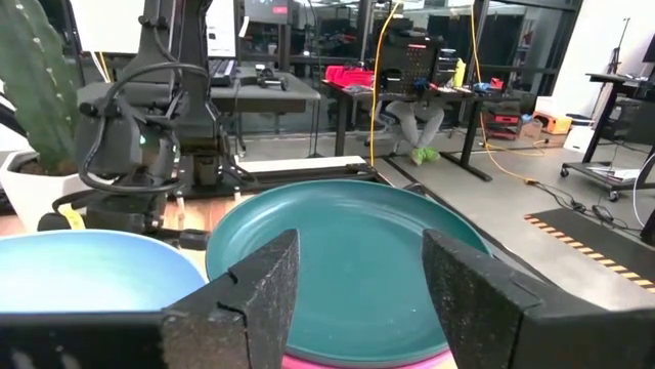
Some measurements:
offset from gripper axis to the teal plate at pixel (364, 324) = Right: 0.8 cm and down: 9.7 cm.
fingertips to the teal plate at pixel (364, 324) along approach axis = 6.7 cm.
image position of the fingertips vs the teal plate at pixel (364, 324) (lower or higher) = Higher.
